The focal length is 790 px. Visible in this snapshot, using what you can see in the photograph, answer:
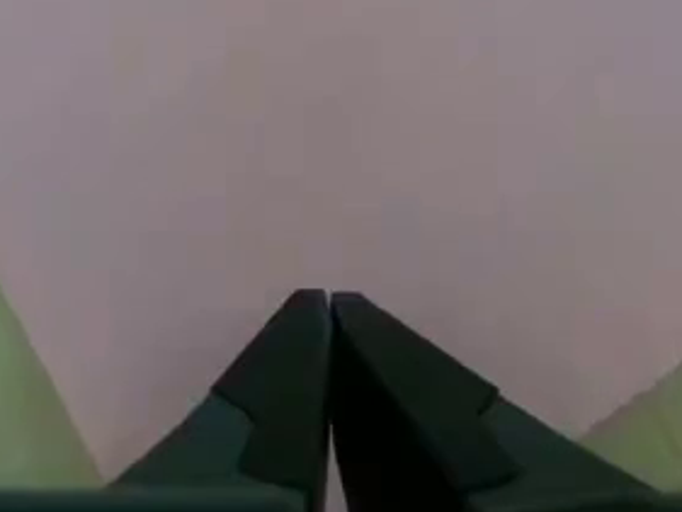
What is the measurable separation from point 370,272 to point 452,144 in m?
0.02

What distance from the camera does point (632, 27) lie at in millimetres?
127

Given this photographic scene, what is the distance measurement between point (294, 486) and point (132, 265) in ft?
0.23

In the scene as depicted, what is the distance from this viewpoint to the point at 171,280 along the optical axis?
0.393 ft

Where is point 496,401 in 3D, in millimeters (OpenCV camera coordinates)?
(14, 13, 76)

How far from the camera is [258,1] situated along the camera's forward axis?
124 mm

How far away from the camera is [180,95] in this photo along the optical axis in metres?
0.12

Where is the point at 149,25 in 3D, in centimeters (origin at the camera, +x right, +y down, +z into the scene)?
(-3.1, -3.7, 12.2)

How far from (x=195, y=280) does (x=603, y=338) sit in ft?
0.20

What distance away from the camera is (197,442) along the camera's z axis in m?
0.06

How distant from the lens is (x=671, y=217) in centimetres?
12.5

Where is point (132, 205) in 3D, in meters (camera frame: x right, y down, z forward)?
(-0.033, -0.008, 0.120)

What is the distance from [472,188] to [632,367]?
35 mm

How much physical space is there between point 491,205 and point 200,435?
71mm

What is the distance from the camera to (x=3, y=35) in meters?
0.12

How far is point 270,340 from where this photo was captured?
0.284ft

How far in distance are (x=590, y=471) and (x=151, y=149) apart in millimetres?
82

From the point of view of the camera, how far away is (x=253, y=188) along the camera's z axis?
0.399ft
